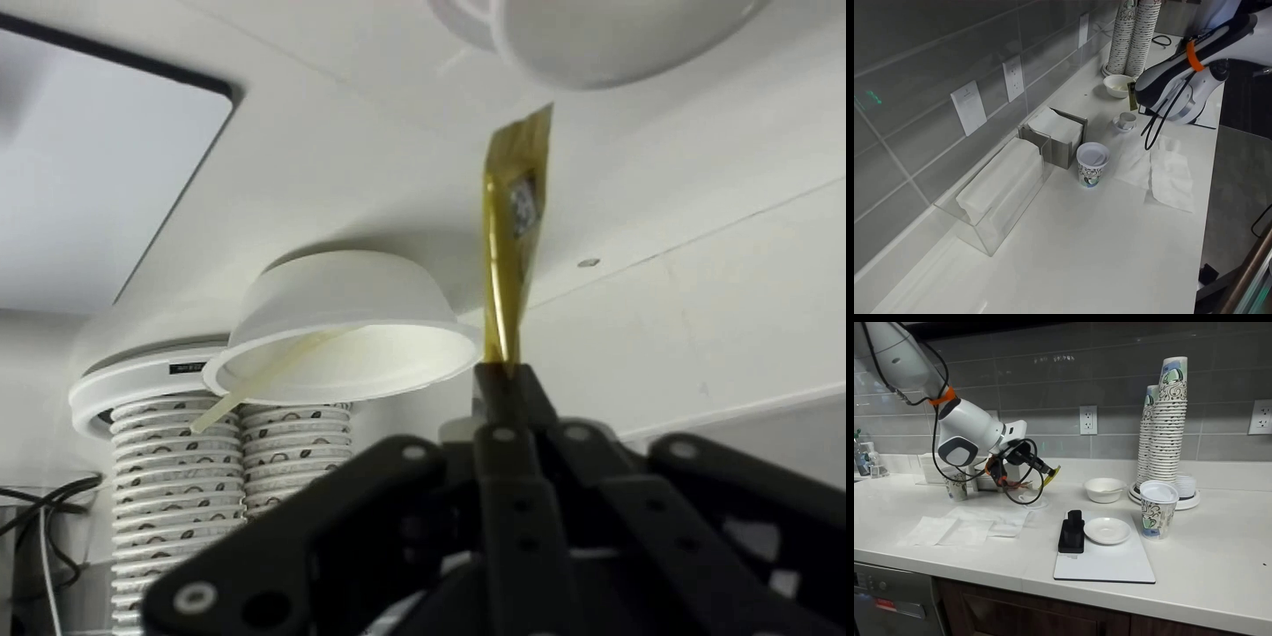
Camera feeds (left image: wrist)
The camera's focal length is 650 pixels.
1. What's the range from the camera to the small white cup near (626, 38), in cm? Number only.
14.8
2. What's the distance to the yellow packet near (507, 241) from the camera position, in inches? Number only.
6.0
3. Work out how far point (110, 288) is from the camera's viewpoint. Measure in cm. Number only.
32.2
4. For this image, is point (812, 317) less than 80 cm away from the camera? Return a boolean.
True
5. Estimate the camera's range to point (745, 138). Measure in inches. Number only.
11.5
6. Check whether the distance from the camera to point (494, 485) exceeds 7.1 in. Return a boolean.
False
